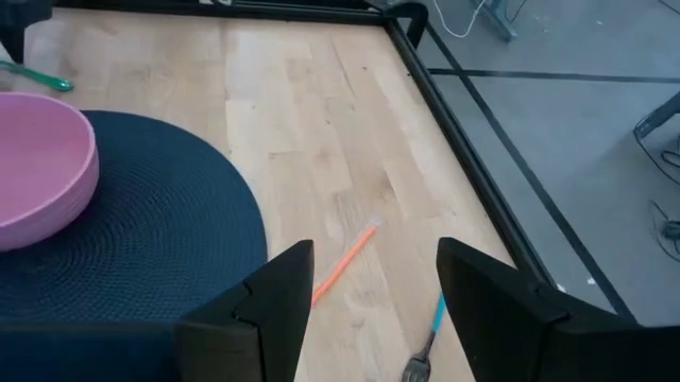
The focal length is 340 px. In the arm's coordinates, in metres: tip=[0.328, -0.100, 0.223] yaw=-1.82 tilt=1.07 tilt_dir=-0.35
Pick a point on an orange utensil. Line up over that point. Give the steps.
Orange utensil: pixel (342, 263)
Spot straight below the gripper: below the image
Offset right in the image ≈ 0.030 m
Offset up in the image ≈ 0.114 m
Image right, in the arm's axes = (cos(yaw), sin(yaw)) = (cos(-1.82), sin(-1.82)) = (-0.247, -0.969)
Image up, in the arm's axes = (-sin(yaw), cos(yaw)) = (0.969, -0.247)
Move = offset right * image right + offset up * image up = 0.030 * (-0.247, -0.969) + 0.114 * (0.969, -0.247) = (0.103, -0.057) m
New position = tip + move = (0.328, -0.100) + (0.103, -0.057) = (0.431, -0.157) m
Length of the move = sqrt(0.103^2 + (-0.057)^2) = 0.118 m
Lined up already (within 0.02 m)? 0.118 >= 0.02, so no
